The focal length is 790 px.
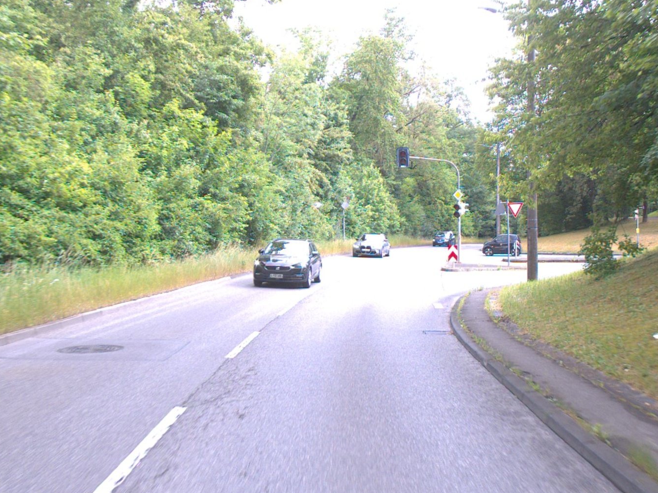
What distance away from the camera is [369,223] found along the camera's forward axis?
62.9 m

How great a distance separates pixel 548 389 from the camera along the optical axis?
26.0 feet

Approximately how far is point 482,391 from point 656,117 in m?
7.05

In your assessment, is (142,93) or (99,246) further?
(142,93)

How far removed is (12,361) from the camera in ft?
32.2

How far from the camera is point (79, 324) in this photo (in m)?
13.9

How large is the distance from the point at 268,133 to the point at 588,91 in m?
28.4

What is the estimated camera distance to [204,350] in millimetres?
11004

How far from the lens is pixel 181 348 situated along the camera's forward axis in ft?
36.4

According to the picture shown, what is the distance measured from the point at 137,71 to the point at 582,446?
79.6ft

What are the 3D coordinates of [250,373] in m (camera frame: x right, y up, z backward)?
(-0.92, -1.42, -9.26)

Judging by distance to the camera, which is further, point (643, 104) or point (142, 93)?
point (142, 93)

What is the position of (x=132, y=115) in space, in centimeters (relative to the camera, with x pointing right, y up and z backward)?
(-664, 421, -2674)

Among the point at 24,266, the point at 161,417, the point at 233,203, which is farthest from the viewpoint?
the point at 233,203

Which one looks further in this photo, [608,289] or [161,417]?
[608,289]

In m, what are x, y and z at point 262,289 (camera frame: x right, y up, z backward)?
(-2.00, -1.21, -23.74)

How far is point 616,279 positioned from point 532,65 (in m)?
5.43

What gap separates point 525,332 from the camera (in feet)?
41.4

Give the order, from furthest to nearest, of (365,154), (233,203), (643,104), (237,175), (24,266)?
(365,154), (237,175), (233,203), (24,266), (643,104)

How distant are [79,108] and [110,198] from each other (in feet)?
16.5

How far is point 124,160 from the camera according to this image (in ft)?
62.4

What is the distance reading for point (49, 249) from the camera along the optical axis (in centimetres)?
1635

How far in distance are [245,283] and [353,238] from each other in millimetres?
34239
